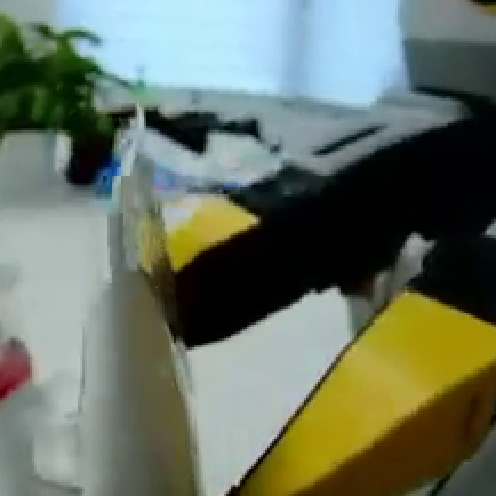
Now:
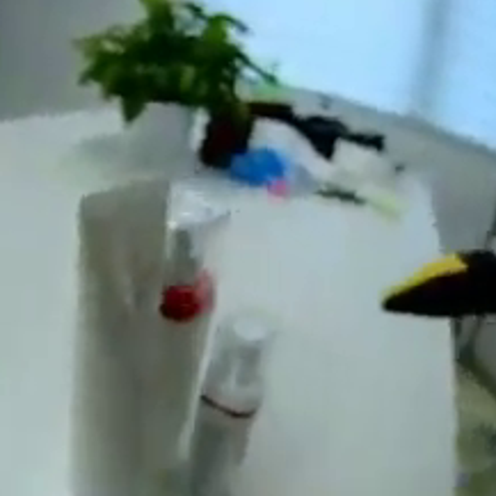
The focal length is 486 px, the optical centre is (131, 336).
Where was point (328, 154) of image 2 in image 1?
[200, 149]
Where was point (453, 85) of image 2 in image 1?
[325, 58]
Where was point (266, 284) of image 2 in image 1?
hidden
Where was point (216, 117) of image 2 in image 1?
[77, 135]
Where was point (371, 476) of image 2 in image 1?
out of view
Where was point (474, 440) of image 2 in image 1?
hidden
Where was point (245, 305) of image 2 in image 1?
hidden
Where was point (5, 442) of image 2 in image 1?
out of view
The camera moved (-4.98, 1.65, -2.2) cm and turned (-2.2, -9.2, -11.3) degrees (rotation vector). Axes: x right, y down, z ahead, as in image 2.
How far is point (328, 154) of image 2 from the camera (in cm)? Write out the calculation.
In image 1: (200, 149)
Lens distortion: too large to triangulate
Estimated depth ≈ 114.5 cm
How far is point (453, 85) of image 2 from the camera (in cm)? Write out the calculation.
In image 1: (325, 58)
Lens distortion: too large to triangulate
Estimated depth ≈ 158.1 cm
